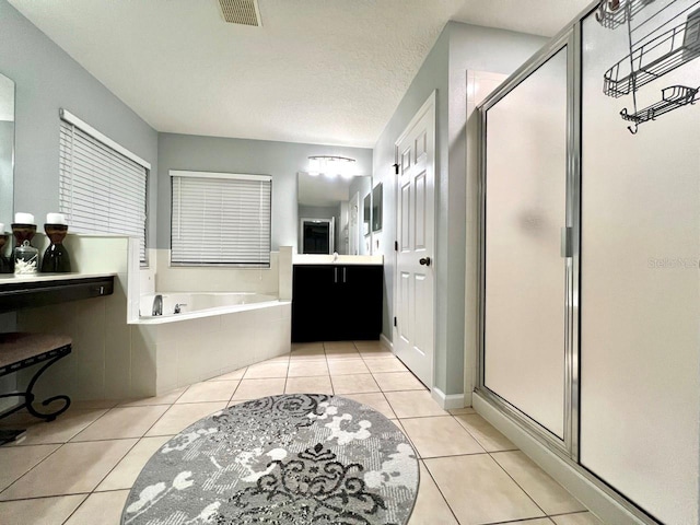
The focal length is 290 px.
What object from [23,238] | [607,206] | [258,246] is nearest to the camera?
[607,206]

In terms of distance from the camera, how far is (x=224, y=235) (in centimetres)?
349

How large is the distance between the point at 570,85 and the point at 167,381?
2.69 m

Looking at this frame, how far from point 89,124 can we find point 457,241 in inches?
116

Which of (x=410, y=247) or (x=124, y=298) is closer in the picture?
(x=124, y=298)

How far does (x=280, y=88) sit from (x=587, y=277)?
2494 mm

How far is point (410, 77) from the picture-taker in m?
2.27

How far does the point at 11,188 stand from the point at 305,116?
2196 mm

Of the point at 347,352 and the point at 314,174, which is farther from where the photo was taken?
the point at 314,174

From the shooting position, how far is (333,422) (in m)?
1.55

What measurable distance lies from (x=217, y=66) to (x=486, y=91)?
1.91 meters

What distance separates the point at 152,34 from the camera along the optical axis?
186cm

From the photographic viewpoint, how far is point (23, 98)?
175cm

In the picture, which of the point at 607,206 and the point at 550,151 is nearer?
the point at 607,206

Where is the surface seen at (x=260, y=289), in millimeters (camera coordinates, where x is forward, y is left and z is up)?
(3525, 1084, -326)

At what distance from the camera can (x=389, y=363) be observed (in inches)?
98.4

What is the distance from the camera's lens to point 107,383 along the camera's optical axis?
1.83 meters

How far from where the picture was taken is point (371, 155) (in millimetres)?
3717

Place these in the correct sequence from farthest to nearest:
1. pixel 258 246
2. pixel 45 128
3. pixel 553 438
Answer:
pixel 258 246, pixel 45 128, pixel 553 438

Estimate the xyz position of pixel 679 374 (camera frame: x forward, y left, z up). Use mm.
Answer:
(807, -918, -312)

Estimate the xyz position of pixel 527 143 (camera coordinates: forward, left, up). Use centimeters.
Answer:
(139, -86, 57)

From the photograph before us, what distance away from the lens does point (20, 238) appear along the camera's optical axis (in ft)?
5.18

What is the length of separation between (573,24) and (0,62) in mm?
2866
